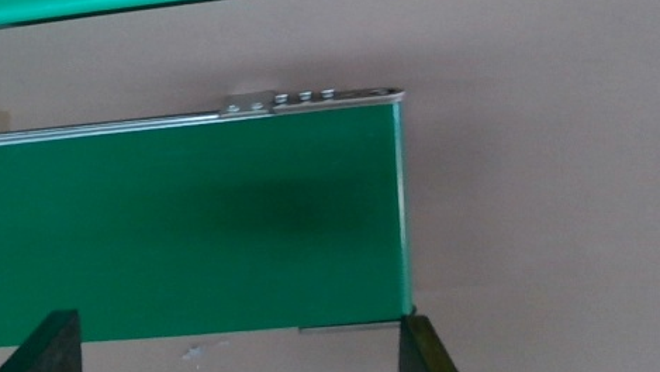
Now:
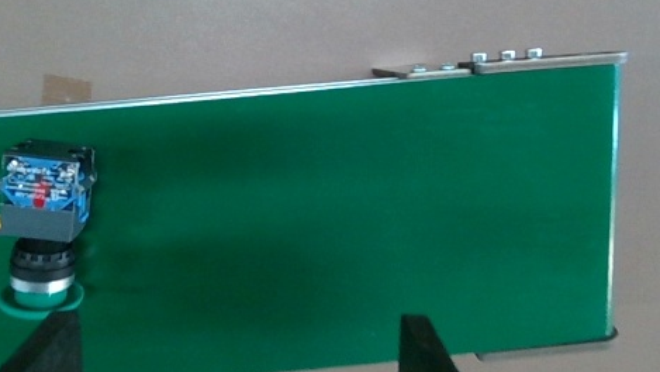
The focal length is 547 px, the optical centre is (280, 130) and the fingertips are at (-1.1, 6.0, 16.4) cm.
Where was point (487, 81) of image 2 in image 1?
[284, 120]
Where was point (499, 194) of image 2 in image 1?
[303, 207]
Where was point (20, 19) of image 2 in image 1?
out of view
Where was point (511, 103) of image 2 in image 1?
[306, 137]
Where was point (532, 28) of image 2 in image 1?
[356, 55]
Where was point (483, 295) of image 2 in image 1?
[300, 284]
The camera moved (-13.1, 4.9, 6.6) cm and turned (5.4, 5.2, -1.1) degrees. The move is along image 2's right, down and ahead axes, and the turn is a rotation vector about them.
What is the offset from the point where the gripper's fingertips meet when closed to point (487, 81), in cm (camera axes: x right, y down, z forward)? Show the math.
In image 1: (284, 120)
Lens distortion: small
Without the rotation = (284, 120) rotated by (-5.4, -5.2, 1.1) degrees = (234, 171)
Disparity in x = 234 - 487 = -253 px
Pixels from centre = 234 - 280 = -46 px
Depth = (focal length * move right - pixels from centre * move ahead) / disparity = (547 * (-13.1) - (-46) * 6.6) / (-253) = (-7165.7 - (-303.6)) / (-253) = -6862.1 / (-253) = 27.1 cm
Right of the camera = (x - centre x) * depth / focal length = (487 - 280) * 27.1 / 547 = 10.3 cm
Down from the camera = (y - centre y) * depth / focal length = (81 - 130) * 27.1 / 547 = -2.4 cm
From the fingertips = (right, down, depth) - fingertips = (10.3, -2.4, 27.1) - (-1.1, 6.0, 16.4) = (11.4, -8.4, 10.7) cm
If I closed now, would that point be between the fingertips? no
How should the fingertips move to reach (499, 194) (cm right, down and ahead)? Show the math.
In image 1: (303, 207)
Lens distortion: small
Without the rotation = (303, 207) rotated by (-5.4, -5.2, 1.1) degrees = (251, 260)
Disparity in x = 251 - 499 = -248 px
Pixels from centre = 251 - 280 = -29 px
Depth = (focal length * move right - pixels from centre * move ahead) / disparity = (547 * (-13.1) - (-29) * 6.6) / (-248) = (-7165.7 - (-191.4)) / (-248) = -6974.3 / (-248) = 28.1 cm
Right of the camera = (x - centre x) * depth / focal length = (499 - 280) * 28.1 / 547 = 11.3 cm
Down from the camera = (y - centre y) * depth / focal length = (194 - 130) * 28.1 / 547 = 3.3 cm
From the fingertips = (right, down, depth) - fingertips = (11.3, 3.3, 28.1) - (-1.1, 6.0, 16.4) = (12.4, -2.7, 11.7) cm
If I closed now, would that point be between the fingertips? no
